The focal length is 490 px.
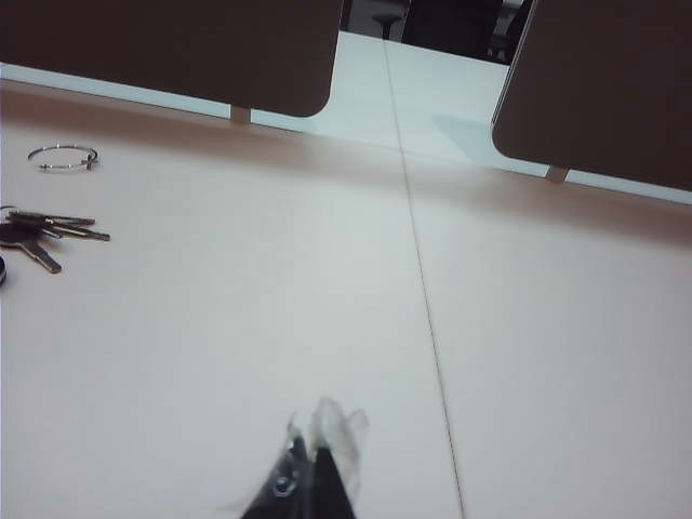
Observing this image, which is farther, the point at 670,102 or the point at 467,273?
the point at 670,102

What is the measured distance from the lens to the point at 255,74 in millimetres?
549

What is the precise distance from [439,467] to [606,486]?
0.303 ft

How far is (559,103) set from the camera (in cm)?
56.3

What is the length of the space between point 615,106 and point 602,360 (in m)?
0.348

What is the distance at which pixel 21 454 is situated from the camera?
22.2cm

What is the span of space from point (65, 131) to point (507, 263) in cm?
45.4

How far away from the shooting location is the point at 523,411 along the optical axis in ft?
0.976

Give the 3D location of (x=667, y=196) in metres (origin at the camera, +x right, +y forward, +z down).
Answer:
(0.413, 0.653, -0.085)

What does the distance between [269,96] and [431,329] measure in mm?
357

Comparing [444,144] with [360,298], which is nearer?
[360,298]

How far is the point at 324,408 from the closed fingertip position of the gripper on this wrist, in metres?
0.183

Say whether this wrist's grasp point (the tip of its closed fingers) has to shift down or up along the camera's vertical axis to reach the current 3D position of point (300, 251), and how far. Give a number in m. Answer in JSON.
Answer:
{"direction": "up", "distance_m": 0.046}

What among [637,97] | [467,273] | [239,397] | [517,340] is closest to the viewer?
[239,397]

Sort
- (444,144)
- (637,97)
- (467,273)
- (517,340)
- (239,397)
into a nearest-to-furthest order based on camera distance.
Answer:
(239,397), (517,340), (467,273), (637,97), (444,144)

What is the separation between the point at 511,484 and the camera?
0.254 metres

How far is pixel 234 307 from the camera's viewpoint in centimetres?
32.7

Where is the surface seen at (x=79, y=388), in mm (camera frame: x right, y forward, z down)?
(-143, 256, 66)

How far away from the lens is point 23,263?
0.327 m

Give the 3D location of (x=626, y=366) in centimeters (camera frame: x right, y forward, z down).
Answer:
(19.3, 35.1, 7.5)

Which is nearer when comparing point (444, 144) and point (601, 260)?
point (601, 260)

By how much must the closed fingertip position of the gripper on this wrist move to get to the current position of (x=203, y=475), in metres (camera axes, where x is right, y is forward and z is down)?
(-0.061, 0.135, 0.062)

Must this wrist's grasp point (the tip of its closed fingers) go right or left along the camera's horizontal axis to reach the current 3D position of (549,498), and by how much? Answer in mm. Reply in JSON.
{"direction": "right", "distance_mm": 108}

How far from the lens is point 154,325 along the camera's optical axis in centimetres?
30.1

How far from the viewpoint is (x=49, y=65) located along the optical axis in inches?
21.11

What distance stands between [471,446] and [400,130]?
0.507 m

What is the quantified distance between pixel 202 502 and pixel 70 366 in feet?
0.362
